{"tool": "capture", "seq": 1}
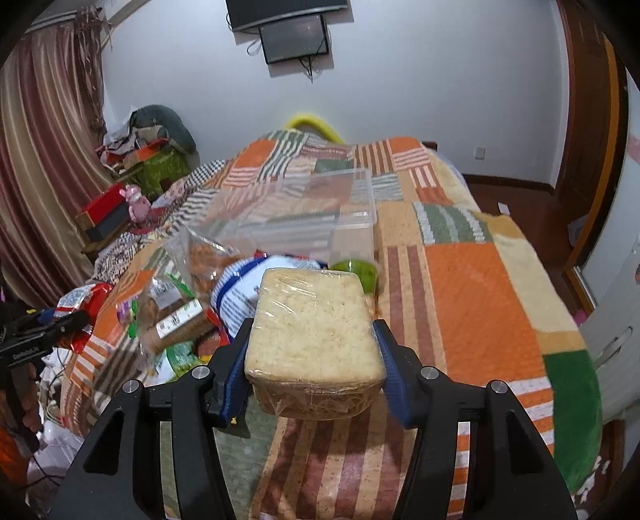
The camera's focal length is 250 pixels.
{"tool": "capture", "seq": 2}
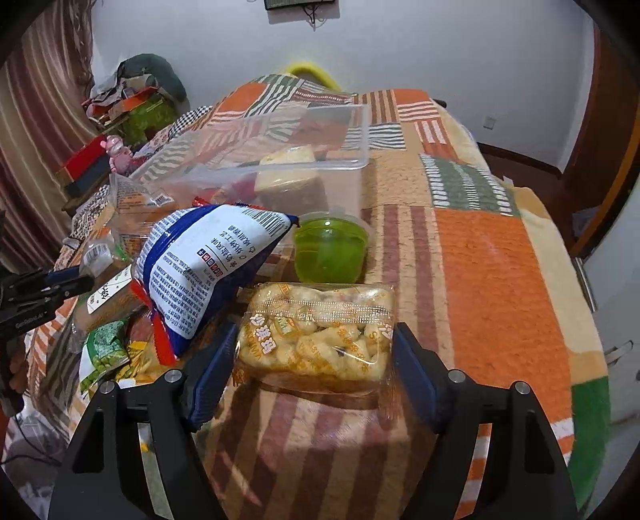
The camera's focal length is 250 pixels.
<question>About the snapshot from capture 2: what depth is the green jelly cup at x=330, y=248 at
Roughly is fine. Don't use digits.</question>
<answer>Fifteen centimetres.</answer>
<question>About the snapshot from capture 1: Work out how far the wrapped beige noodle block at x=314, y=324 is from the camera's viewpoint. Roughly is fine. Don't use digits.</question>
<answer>Ten centimetres.</answer>
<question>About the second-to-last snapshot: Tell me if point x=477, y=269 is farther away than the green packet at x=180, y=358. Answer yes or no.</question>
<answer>Yes.</answer>
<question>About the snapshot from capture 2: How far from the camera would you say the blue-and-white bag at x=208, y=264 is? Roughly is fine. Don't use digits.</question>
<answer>Eleven centimetres.</answer>
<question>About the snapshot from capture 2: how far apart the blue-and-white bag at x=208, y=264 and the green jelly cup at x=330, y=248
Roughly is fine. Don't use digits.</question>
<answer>Seven centimetres.</answer>
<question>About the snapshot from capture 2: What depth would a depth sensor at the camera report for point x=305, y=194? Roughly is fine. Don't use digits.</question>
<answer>Fifteen centimetres.</answer>
